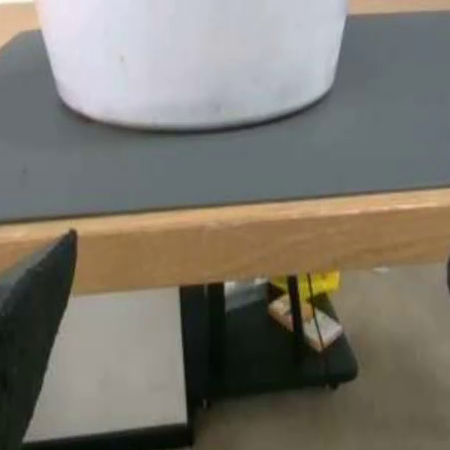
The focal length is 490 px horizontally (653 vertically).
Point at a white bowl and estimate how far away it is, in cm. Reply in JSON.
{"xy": [192, 15], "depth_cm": 24.4}
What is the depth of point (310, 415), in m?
1.201
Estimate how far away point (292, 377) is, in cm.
122.0
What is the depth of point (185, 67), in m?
0.258
